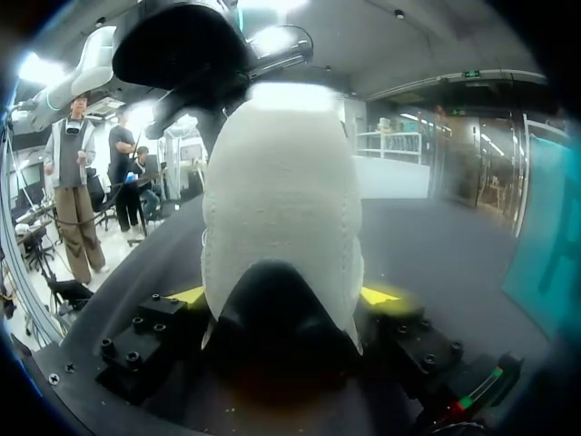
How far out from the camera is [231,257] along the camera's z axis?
72 mm

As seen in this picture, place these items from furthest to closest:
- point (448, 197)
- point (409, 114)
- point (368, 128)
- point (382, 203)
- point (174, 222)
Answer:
point (368, 128) > point (409, 114) > point (448, 197) > point (382, 203) > point (174, 222)

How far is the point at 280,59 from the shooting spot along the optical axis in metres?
0.101

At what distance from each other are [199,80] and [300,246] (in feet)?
0.427

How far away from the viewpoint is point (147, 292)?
12.8 centimetres

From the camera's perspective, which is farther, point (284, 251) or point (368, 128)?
point (368, 128)

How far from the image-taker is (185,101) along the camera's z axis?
0.108 metres

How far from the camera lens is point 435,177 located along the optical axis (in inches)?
101.00

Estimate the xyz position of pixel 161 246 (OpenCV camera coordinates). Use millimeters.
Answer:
(-161, 34, 211)

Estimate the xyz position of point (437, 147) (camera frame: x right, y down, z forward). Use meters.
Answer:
(2.683, -1.280, 2.393)

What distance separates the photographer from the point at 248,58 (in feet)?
0.321

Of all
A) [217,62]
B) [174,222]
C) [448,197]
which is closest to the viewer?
[217,62]

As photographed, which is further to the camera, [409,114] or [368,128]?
[368,128]

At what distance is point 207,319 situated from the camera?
0.279ft

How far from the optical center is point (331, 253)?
0.072m

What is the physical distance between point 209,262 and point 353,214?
6.3cm

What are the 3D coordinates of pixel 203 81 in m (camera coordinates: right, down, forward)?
(-0.057, -0.098, 0.100)

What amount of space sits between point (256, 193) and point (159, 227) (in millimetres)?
287

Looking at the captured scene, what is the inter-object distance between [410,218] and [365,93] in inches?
212.94

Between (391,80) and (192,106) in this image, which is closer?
(192,106)

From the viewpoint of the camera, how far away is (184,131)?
1.487 m

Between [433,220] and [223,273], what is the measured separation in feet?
1.227

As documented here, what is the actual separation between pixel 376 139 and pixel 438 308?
4906mm
